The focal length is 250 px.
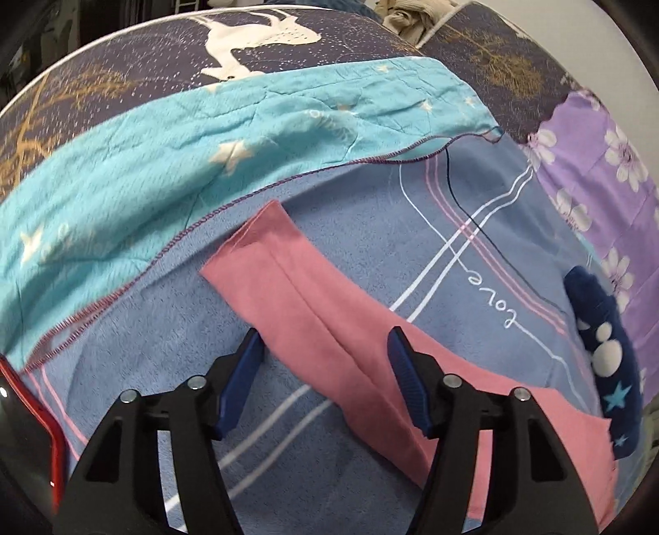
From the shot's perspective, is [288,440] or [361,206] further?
[361,206]

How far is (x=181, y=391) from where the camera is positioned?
0.065 m

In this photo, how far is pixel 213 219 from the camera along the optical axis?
124 millimetres

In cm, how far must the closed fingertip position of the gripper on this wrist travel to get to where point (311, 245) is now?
5.0

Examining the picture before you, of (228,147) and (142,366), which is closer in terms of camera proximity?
(142,366)

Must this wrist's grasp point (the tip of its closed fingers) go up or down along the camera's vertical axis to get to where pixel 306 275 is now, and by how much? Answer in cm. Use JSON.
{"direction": "up", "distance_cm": 3.0}

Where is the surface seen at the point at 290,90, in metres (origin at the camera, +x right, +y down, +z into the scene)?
(-0.034, -0.165, 0.192)

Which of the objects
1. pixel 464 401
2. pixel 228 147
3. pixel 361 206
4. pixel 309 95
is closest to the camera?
pixel 464 401

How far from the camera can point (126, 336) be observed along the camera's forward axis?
3.43 inches

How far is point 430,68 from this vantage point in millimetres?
302

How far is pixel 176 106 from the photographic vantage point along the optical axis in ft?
0.466

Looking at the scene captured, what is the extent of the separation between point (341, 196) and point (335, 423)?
0.139 metres

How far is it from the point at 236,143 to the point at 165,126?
60 millimetres

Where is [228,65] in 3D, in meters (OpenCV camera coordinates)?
(-0.103, -0.213, 0.187)

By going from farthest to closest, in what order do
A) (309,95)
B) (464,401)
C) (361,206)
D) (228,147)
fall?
(309,95), (361,206), (228,147), (464,401)

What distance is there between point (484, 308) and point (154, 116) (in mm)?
302

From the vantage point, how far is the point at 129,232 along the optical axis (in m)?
0.103

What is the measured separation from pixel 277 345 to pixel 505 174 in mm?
376

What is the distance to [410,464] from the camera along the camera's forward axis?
0.314ft

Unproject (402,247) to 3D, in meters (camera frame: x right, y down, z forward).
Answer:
(0.051, -0.014, 0.166)

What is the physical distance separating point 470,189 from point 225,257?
262 mm

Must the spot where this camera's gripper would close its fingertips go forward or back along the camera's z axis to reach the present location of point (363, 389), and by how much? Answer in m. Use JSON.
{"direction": "back", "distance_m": 0.021}

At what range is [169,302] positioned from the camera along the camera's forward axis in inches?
4.08

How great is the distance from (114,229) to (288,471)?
0.482 ft

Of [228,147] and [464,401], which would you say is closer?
[464,401]

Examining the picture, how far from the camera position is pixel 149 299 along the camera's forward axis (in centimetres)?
10.0

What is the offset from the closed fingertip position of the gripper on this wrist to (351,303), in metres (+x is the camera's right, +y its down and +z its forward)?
(0.013, -0.016, 0.001)
